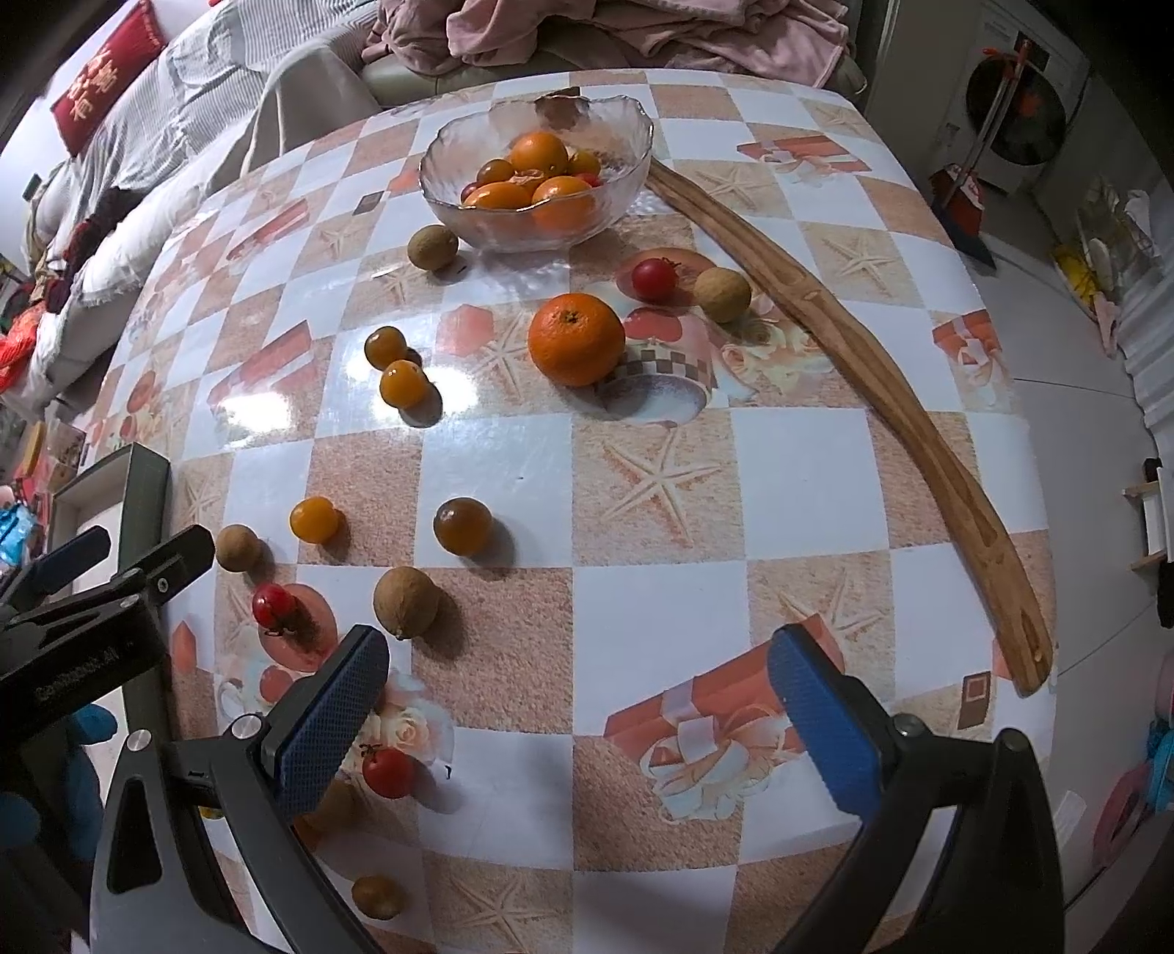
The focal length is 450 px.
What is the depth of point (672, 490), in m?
0.17
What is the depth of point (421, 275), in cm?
21.8
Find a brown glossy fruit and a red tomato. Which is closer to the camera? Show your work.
Brown glossy fruit: at (462, 525), depth ≈ 15.9 cm
Red tomato: at (654, 279), depth ≈ 18.3 cm
Comparison: 15.9 < 18.3
Closer: brown glossy fruit
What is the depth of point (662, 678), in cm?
15.3
